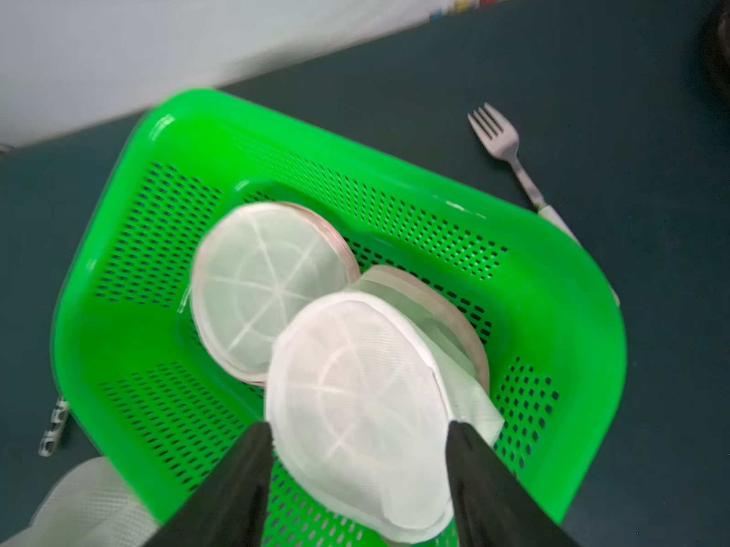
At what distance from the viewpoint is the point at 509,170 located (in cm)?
26.5

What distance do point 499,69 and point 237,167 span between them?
0.265 m

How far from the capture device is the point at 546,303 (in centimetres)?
19.2

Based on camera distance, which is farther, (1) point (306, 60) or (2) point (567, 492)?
(1) point (306, 60)

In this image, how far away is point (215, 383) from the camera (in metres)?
0.304

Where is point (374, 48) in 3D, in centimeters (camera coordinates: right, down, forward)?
(1.0, -22.3, 32.0)

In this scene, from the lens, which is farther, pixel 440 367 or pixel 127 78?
pixel 127 78

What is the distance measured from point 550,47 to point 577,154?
101 mm

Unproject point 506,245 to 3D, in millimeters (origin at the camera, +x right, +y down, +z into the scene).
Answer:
(82, -15, 181)

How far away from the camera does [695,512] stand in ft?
0.681

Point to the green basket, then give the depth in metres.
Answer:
(569, 293), 0.168 metres

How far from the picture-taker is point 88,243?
0.262 meters

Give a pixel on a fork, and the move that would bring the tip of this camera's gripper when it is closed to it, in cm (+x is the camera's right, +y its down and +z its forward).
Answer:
[507,152], offset (12.0, -14.3, 16.1)

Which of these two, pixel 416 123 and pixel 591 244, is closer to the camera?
pixel 591 244

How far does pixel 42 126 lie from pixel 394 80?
0.575 metres

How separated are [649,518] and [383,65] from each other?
40.3 cm

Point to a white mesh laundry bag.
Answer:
(361, 402)

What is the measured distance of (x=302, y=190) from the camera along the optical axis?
0.903ft

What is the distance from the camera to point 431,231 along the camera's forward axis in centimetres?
21.1

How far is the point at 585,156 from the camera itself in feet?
0.828
